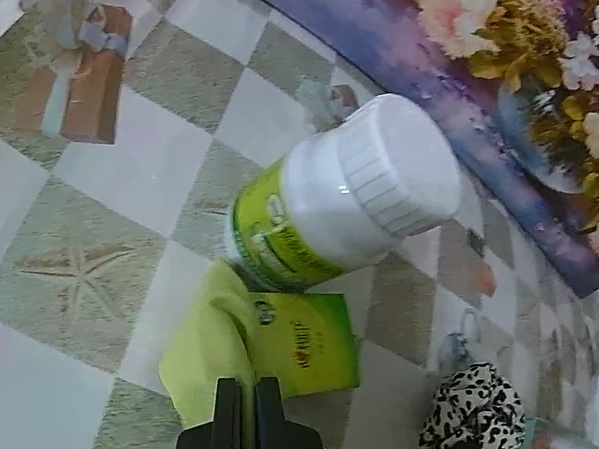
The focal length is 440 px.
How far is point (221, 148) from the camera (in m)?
0.225
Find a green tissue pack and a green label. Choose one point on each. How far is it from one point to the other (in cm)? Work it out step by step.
Green tissue pack: pixel (303, 341), depth: about 18.9 cm
Green label: pixel (276, 254), depth: about 17.9 cm
Offset in the image plane: about 3.9 cm
Depth offset = 18.9 - 17.9 = 1.0 cm
Distance = sqrt(offset in the image plane^2 + depth offset^2) = sqrt(3.9^2 + 1.0^2) = 4.0 cm
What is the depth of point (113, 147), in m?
0.192
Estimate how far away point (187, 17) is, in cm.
24.0
